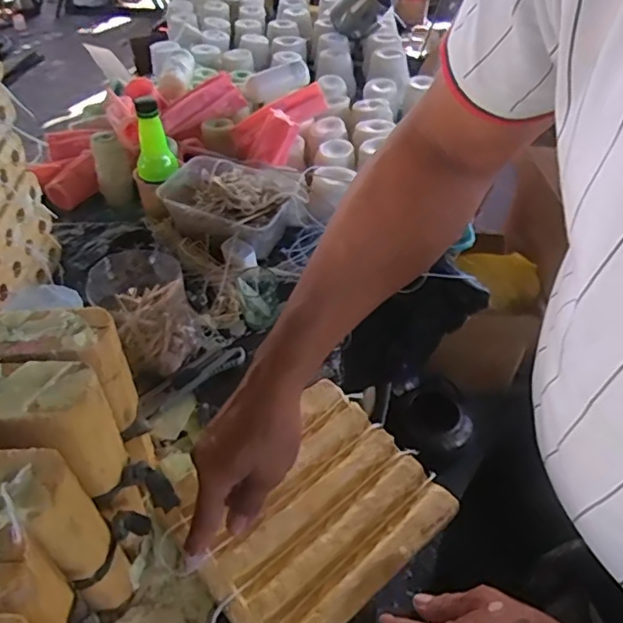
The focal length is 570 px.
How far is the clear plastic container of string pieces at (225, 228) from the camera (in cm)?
79.6
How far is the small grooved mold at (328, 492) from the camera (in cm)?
51.7
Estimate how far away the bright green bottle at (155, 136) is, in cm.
79.0
